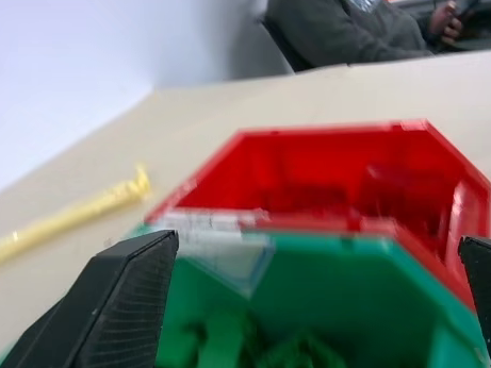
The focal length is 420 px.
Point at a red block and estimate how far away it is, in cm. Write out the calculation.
Position in the image: (395, 180)
Opposite edges: (217, 153), (489, 225)
Apparent size = sqrt((489 - 217)**2 + (225 - 153)**2) = 281 px
Actual size ~ 18.8 cm
Distance from the camera = focal length * actual size / apparent size = 420 * 18.8 / 281 = 28.1 cm
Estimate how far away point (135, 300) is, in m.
0.075
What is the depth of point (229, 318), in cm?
21.7
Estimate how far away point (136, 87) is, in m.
0.742
